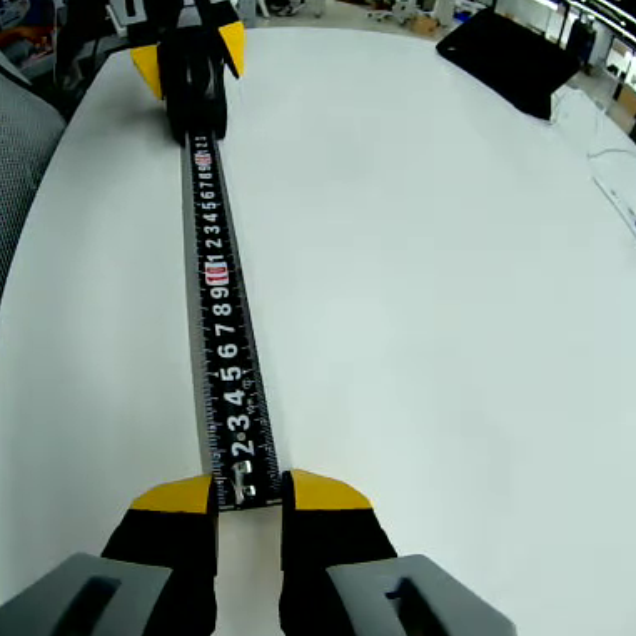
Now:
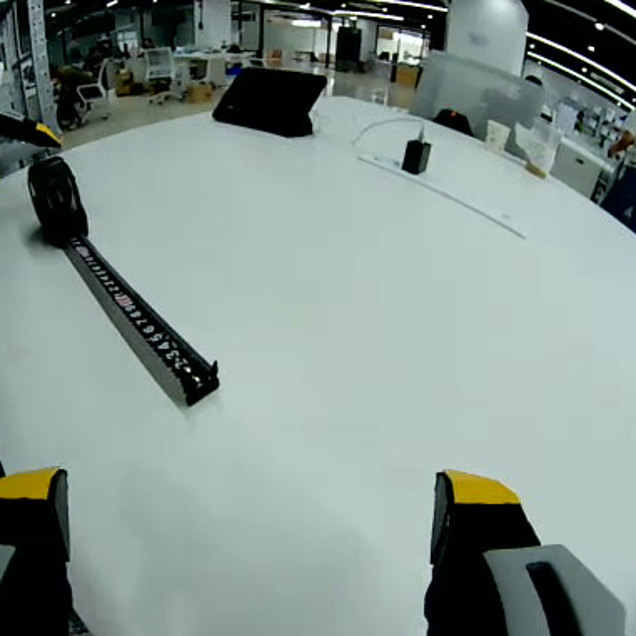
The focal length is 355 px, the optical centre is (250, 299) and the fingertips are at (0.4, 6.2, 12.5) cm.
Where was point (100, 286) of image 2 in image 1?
[194, 210]
